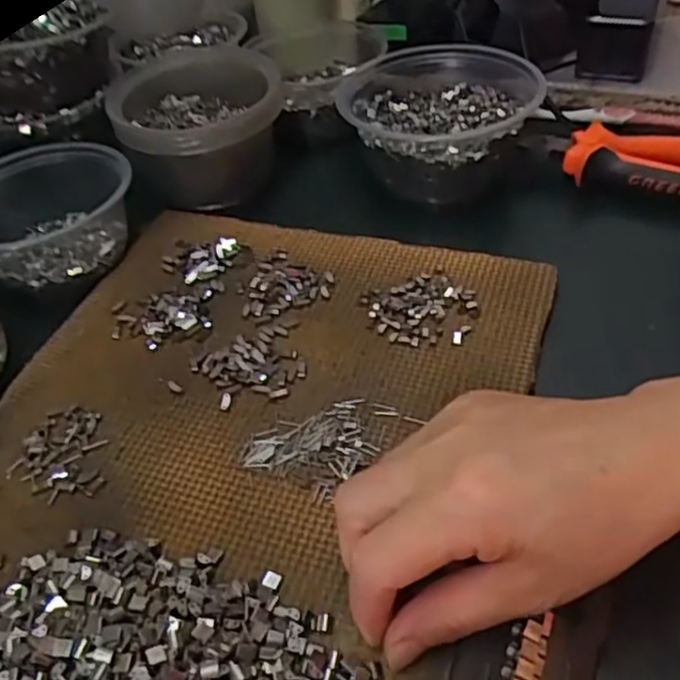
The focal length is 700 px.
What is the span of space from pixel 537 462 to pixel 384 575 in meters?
0.063

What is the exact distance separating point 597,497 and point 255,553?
0.144 metres

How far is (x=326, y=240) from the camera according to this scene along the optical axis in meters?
0.447

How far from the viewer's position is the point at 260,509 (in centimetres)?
31.1

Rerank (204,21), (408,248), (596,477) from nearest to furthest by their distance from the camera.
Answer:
(596,477) < (408,248) < (204,21)

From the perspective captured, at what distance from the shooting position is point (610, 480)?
22.6 cm

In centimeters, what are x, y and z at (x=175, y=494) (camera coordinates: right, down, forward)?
(-7.6, 7.1, 32.2)

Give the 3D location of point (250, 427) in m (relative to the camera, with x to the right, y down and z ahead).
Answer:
(-0.044, 0.043, 0.342)

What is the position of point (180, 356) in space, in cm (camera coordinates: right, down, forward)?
(-8.7, 0.9, 38.4)

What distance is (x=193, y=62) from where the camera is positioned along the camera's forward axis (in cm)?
50.4

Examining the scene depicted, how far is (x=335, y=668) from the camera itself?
25.7 cm

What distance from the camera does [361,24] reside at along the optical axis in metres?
0.557

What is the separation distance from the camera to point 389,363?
366 mm

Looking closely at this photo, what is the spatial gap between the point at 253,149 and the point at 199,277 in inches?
3.92

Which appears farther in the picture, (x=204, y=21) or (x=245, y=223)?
(x=204, y=21)

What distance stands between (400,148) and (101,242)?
199 millimetres

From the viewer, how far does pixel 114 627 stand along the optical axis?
251 mm

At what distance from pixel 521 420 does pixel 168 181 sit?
312 mm

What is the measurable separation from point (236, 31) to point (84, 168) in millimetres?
213

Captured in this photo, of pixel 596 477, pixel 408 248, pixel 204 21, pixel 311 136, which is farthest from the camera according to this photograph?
pixel 204 21

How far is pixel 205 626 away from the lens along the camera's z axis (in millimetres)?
260

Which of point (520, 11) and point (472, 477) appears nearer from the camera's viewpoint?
point (472, 477)

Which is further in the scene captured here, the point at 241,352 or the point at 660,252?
the point at 660,252
